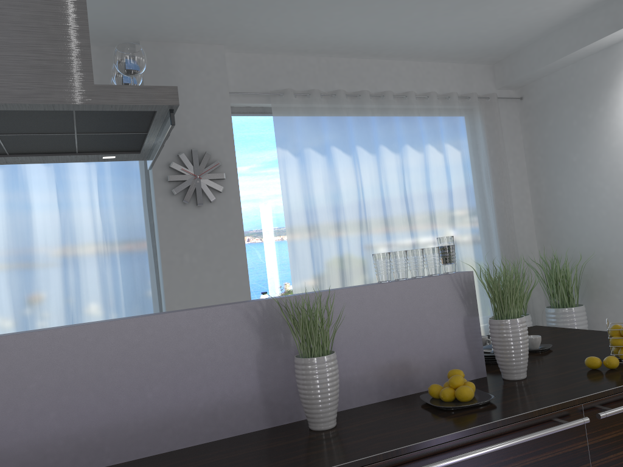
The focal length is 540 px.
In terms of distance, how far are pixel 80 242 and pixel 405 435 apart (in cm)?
360

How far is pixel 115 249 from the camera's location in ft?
15.0

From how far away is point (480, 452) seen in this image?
1.60 meters

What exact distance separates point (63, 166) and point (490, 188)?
4.38 meters

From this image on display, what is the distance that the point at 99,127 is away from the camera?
2146 mm

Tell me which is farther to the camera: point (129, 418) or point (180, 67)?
point (180, 67)

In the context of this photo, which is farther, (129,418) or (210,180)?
(210,180)

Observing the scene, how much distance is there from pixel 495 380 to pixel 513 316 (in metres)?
0.27

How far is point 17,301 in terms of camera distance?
4.19m

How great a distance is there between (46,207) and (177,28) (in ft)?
6.01

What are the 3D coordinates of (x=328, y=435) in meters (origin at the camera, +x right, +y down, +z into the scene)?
(0.05, 0.65, 1.74)

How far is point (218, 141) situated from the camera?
4.88 metres

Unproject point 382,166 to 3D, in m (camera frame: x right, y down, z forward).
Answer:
(0.74, -0.70, 5.64)

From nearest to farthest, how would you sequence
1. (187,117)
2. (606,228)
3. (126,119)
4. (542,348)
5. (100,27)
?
(126,119) → (542,348) → (100,27) → (187,117) → (606,228)

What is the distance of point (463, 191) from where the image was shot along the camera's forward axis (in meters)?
5.96

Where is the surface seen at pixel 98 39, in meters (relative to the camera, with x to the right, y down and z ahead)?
(-1.81, -1.65, 4.59)

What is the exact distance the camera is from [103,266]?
446 centimetres

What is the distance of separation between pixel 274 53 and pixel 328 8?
980mm

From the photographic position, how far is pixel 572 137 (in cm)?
583

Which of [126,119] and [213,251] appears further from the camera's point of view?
[213,251]

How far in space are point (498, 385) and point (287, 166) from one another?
350 centimetres

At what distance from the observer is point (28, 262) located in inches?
169

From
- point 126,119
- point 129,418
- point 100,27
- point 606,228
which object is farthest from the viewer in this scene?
point 606,228
